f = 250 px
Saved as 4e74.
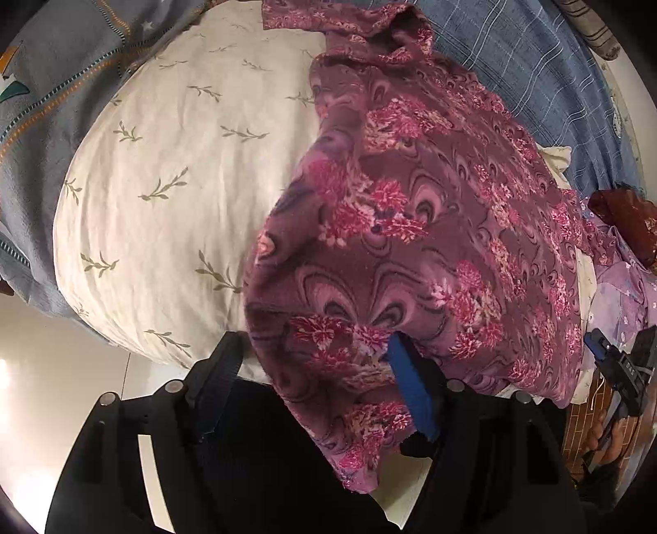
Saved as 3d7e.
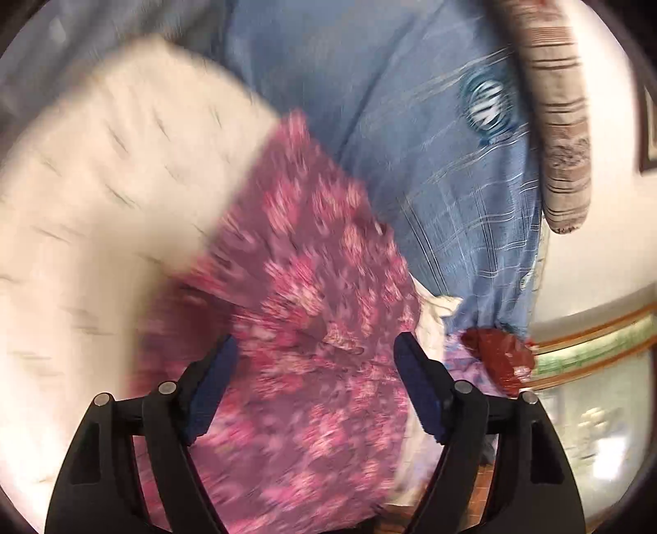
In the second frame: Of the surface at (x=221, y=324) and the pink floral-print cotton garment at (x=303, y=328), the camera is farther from the pink floral-print cotton garment at (x=303, y=328).
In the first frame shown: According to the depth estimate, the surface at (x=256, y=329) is 9.9 cm from the camera.
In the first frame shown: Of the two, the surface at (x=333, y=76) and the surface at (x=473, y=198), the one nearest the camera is the surface at (x=333, y=76).
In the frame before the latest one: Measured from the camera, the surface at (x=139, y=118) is 10.4 cm away.
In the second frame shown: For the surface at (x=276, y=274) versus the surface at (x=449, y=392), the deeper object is the surface at (x=276, y=274).
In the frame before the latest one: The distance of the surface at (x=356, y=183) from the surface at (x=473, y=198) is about 11.8 cm.
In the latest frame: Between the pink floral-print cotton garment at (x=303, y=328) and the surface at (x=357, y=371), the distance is 11.5 cm.
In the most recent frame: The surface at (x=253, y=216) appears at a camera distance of 20.5 cm.
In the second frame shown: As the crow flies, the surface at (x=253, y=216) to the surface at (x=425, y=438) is 64.6 cm.
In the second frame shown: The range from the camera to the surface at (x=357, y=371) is 29.0 cm.
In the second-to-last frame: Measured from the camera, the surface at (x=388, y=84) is 15.9 cm away.
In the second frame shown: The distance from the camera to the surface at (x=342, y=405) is 25.5 cm.
